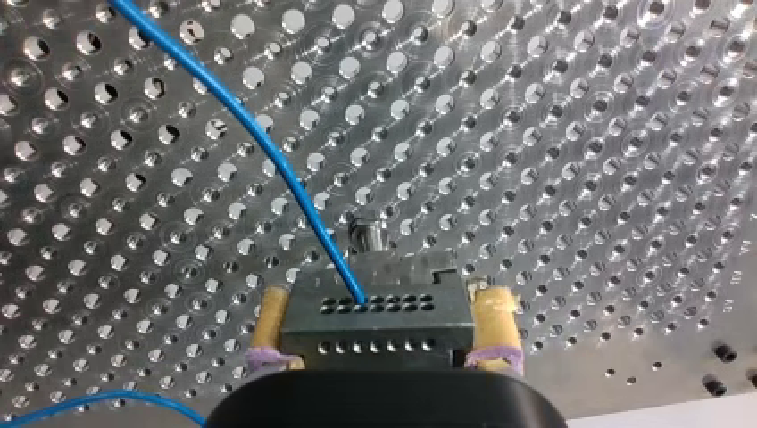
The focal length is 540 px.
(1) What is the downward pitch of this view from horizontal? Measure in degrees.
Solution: approximately 61°
